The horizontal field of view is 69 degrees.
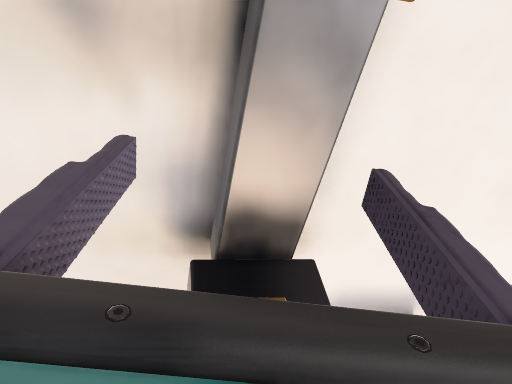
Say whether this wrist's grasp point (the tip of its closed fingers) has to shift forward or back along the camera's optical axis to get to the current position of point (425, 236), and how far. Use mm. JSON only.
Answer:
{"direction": "back", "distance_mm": 65}

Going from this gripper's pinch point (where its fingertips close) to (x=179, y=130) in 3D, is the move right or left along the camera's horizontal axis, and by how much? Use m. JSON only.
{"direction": "left", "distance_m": 0.053}

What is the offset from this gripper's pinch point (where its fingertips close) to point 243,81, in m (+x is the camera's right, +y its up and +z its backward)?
(-0.006, 0.055, -0.014)

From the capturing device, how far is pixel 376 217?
19.1 centimetres

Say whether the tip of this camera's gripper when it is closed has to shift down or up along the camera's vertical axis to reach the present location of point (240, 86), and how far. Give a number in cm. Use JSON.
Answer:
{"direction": "up", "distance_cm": 5.4}

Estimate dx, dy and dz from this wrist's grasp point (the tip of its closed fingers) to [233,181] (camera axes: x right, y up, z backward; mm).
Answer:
(-14, -4, -53)

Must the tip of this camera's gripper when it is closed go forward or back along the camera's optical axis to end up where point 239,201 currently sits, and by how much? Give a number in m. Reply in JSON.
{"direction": "forward", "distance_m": 0.066}

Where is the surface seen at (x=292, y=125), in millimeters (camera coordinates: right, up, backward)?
(23, 43, -239)

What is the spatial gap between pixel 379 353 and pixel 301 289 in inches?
9.34

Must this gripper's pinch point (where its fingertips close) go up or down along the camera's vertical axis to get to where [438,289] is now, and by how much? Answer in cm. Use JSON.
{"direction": "down", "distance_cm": 4.5}

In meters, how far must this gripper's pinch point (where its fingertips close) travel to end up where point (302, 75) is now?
0.065

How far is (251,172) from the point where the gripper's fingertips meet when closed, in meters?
0.051

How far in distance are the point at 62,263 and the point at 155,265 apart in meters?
0.232

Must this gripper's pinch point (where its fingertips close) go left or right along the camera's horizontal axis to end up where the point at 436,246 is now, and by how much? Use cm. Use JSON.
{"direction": "right", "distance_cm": 6.7}

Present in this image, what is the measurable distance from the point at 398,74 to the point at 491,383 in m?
0.237

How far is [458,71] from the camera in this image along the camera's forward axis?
270 mm

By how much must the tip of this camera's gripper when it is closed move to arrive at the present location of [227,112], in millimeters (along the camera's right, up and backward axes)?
(-19, 45, -53)

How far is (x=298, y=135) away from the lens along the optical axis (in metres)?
0.245

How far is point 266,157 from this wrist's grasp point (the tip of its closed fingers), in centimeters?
4.7

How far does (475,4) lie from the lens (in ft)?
0.789
